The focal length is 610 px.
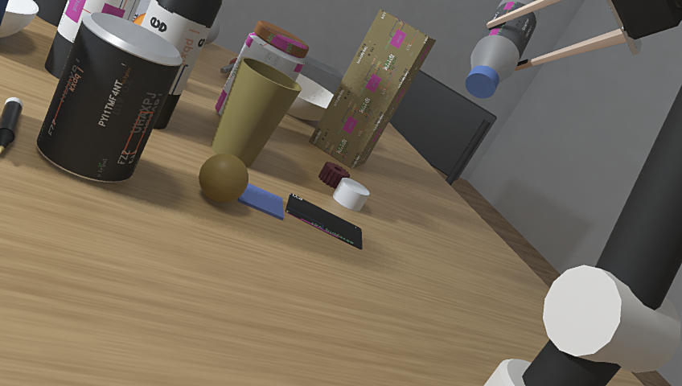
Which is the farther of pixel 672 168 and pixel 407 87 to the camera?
pixel 407 87

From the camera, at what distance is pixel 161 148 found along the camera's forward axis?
0.57 metres

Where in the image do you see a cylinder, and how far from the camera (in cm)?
(351,194), 68.3 cm

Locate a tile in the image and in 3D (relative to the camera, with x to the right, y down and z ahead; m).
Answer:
(263, 201), at (-0.074, 0.008, 0.578)

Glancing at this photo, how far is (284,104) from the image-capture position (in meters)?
0.61

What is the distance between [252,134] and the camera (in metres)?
0.62

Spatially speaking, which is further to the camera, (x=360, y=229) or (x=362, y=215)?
(x=362, y=215)

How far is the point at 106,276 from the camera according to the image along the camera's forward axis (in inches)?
14.51

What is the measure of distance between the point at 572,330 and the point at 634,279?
5.3 centimetres

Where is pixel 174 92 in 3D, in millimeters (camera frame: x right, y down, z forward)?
(-164, -99, 598)

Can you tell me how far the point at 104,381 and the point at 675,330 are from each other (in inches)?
14.31

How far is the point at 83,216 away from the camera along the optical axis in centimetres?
41.1

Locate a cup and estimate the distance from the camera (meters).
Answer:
[253, 109], 0.605 meters

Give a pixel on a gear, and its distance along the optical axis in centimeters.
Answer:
[332,174], 71.9 centimeters

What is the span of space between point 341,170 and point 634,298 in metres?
0.40

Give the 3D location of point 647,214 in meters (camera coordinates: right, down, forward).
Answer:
(0.203, 0.014, 0.403)

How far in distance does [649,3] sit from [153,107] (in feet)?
1.35

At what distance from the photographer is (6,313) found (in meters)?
0.30

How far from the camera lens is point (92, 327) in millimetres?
325

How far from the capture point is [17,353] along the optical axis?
28.6 centimetres

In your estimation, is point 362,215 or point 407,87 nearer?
point 362,215
